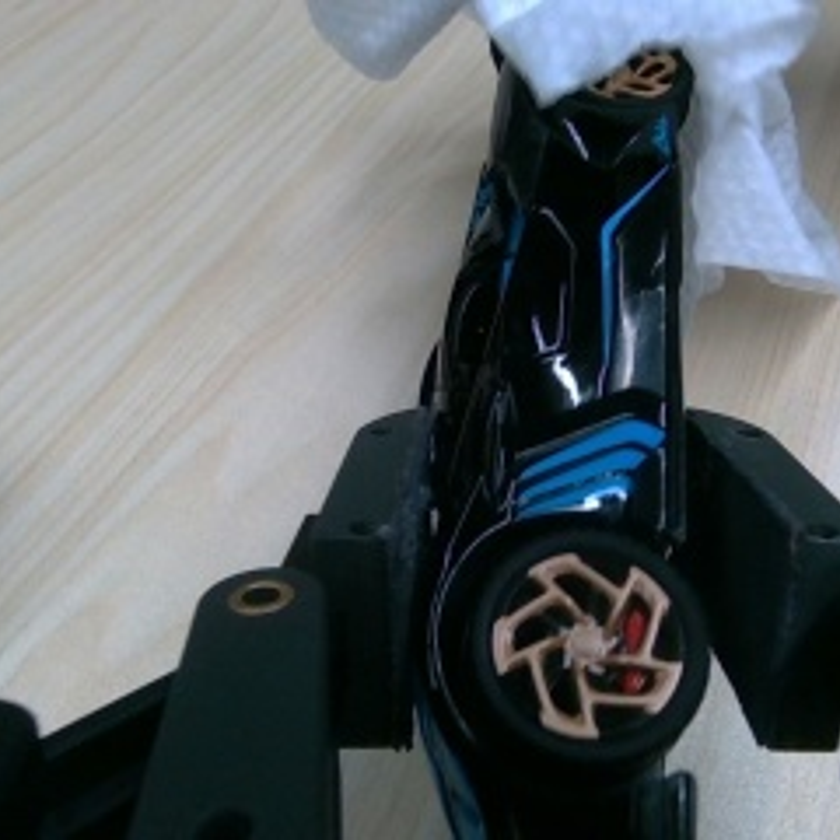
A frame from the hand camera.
To make the white wipe bump the wheel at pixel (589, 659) by a sideways shove, should the shove go rightward or leftward, as the camera sees it? leftward
If the white wipe were nudged slightly to the right from the camera's view, would the white wipe and the wheel end up closer together or further apart? further apart
Scanning this photo from top to bottom, which of the wheel or the white wipe do you reach last? the wheel
Does the white wipe fail to be nearer the camera than the wheel? yes
